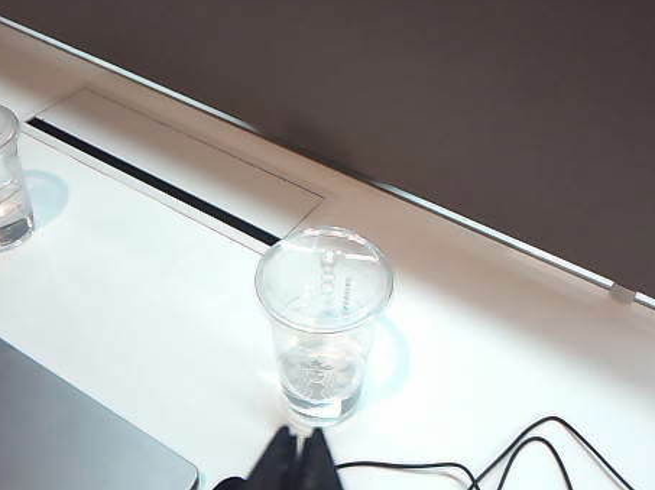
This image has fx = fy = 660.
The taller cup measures 0.079 meters across.
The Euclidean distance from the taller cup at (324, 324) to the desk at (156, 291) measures 0.262 meters.
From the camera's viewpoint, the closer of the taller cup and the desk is the taller cup.
